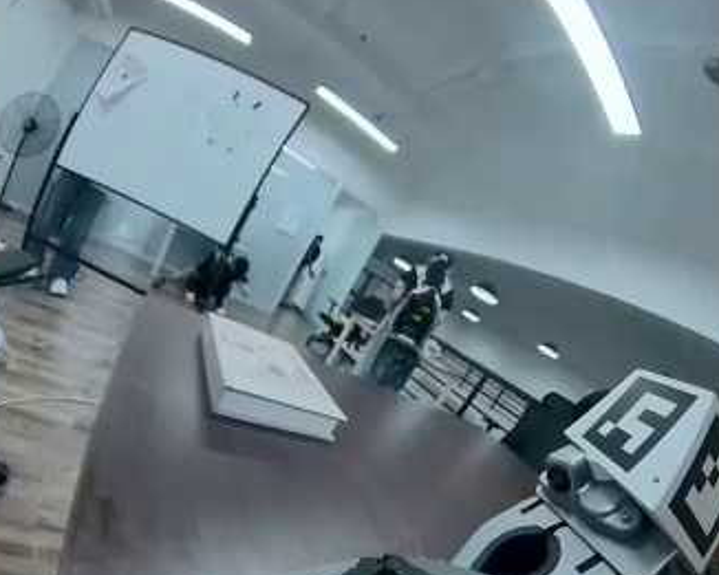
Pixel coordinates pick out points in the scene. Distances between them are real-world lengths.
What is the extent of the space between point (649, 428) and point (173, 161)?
2.147 meters

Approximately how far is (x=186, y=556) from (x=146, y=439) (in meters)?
0.120

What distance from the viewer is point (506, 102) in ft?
11.993

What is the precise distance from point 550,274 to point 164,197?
331.2 centimetres

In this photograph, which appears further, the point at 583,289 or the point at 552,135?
the point at 552,135

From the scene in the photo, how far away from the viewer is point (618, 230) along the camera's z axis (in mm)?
2834

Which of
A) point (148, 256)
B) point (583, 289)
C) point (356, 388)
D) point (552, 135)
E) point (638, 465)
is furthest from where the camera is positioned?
point (148, 256)

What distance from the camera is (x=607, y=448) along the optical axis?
132 millimetres

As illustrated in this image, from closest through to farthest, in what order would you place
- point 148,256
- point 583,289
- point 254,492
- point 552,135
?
point 254,492 < point 583,289 < point 552,135 < point 148,256

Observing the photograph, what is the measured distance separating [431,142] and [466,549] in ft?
19.021

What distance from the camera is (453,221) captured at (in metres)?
4.694

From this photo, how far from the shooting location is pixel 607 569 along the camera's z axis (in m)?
0.090

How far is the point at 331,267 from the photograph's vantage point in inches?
216.19

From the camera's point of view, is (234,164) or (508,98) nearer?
(234,164)

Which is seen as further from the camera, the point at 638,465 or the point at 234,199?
the point at 234,199

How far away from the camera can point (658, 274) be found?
2.369m

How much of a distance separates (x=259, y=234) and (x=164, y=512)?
517.2 cm

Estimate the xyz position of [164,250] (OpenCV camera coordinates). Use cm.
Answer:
(-249.8, -59.2, 415.6)

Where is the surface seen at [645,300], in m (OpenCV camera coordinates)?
(2.395, -0.047, 2.357)

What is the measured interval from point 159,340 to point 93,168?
190.4cm

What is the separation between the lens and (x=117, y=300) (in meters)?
2.577

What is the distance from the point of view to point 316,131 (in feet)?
16.913

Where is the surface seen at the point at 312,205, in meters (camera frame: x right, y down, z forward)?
(-0.715, -1.259, 5.284)
